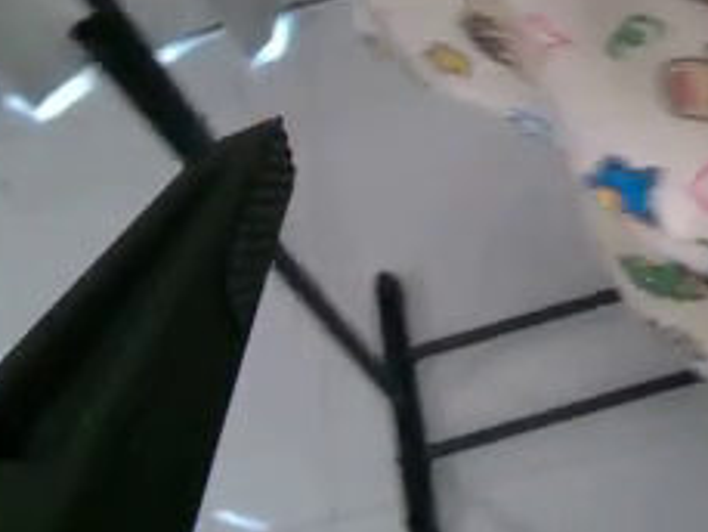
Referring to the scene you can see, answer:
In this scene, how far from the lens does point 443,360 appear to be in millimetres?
1362

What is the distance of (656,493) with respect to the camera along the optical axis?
1178 mm

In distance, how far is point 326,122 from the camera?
5.374 feet

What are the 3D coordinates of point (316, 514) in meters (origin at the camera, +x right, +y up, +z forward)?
(-0.037, -0.308, 1.317)

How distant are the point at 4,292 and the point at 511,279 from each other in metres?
0.775

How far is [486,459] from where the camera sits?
1274mm

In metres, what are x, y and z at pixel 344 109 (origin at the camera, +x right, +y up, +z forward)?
(-0.009, 0.250, 1.637)

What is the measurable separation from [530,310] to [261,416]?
382 millimetres

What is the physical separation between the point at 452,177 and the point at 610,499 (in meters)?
0.541

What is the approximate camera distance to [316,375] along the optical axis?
55.66 inches

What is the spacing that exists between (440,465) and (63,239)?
0.730 metres

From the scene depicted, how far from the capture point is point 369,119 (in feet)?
5.283

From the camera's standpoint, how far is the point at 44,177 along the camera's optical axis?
1752 mm

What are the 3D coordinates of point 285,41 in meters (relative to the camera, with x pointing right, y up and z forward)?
(-0.109, 0.381, 1.744)

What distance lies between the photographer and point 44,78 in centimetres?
180.8

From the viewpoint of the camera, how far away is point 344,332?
3.736 feet
